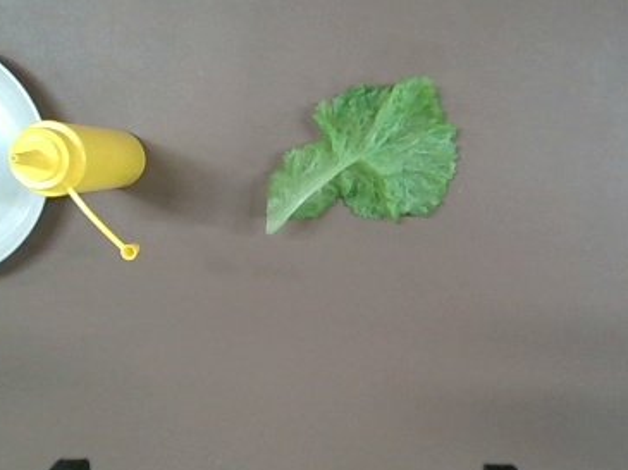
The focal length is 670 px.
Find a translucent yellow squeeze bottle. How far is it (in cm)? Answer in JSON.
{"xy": [59, 157], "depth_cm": 40.3}
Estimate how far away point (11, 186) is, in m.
0.552
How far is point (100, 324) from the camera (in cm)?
57.4
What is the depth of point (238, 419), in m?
0.584
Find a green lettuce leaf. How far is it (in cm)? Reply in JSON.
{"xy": [384, 157], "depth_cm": 53.4}
